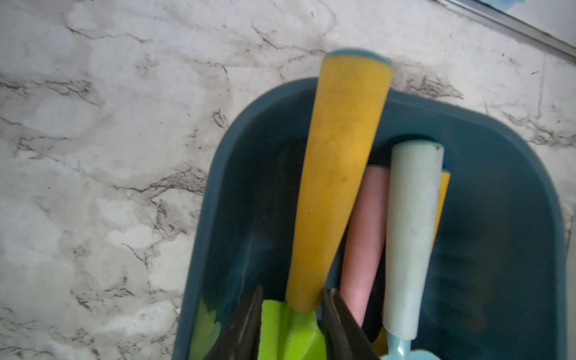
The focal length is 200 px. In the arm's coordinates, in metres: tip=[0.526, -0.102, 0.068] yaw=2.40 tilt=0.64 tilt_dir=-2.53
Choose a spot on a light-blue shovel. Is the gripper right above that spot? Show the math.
Light-blue shovel: at (412, 233)
Spot straight below the gripper: (290, 297)
Error right in the picture ≈ 0.068 m
Error up in the picture ≈ 0.026 m
Picture right, in the arm's axes = (cos(yaw), sin(yaw)) = (cos(2.40), sin(2.40)) = (-0.737, 0.675)
Picture up, in the arm's axes = (-sin(yaw), cos(yaw)) = (-0.675, -0.737)
Move = error right × picture right + error up × picture up = 0.068 × (-0.737, 0.675) + 0.026 × (-0.675, -0.737) = (-0.068, 0.027) m
Goal = tip + move = (0.526, -0.102) + (-0.068, 0.027) = (0.458, -0.075) m
Length of the move = √((-0.068)² + 0.027²) = 0.073 m
Lined up (within 0.02 m)? 0.073 ≥ 0.02, so no
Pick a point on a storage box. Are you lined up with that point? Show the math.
Storage box: at (505, 174)
Spot straight below the gripper: (290, 297)
Error right in the picture ≈ 0.114 m
Error up in the picture ≈ 0.054 m
Picture right, in the arm's axes = (cos(yaw), sin(yaw)) = (cos(2.40), sin(2.40)) = (-0.737, 0.675)
Picture up, in the arm's axes = (-sin(yaw), cos(yaw)) = (-0.675, -0.737)
Move = error right × picture right + error up × picture up = 0.114 × (-0.737, 0.675) + 0.054 × (-0.675, -0.737) = (-0.120, 0.037) m
Goal = tip + move = (0.526, -0.102) + (-0.120, 0.037) = (0.406, -0.065) m
Length of the move = √((-0.120)² + 0.037²) = 0.126 m
Lined up (within 0.02 m)? 0.126 ≥ 0.02, so no
